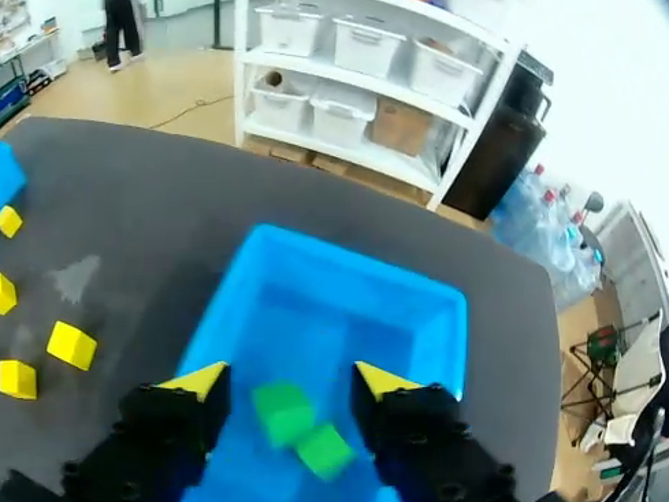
The distance from the camera to point (319,86) minus the distance to the bin floor @ (333,302) comes out to 103.1 cm.
The distance from the camera to point (423,151) minus the distance to point (394,204) comes out to 115.7 cm.
The distance from the camera to point (413,156) minus the distance to point (237,189) comes out to 113.1 cm.
The distance from the camera to point (271,319) minus the distance to point (446,371) comes out to 5.4 cm.
Between point (319,86) and the bin floor @ (333,302), the distance is 134.9 cm.
Measured point to point, point (413,156) and point (446,371) are 143.9 cm apart.
